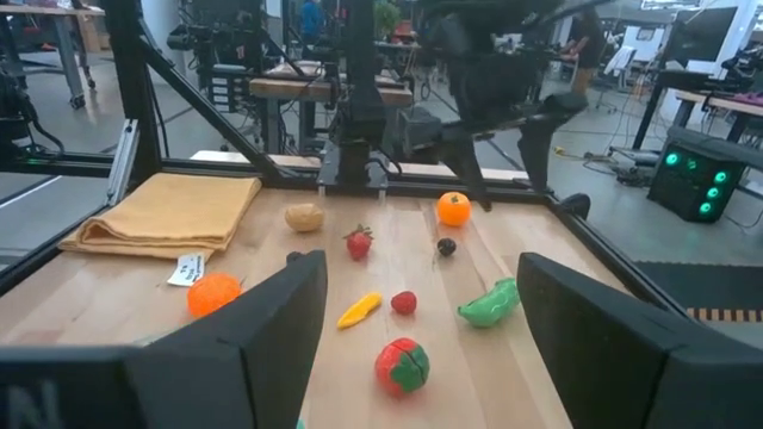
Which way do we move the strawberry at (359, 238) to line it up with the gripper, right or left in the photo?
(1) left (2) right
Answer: (2) right
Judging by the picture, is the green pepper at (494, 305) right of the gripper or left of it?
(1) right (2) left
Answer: (1) right
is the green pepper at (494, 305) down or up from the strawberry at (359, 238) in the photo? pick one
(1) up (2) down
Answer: (2) down
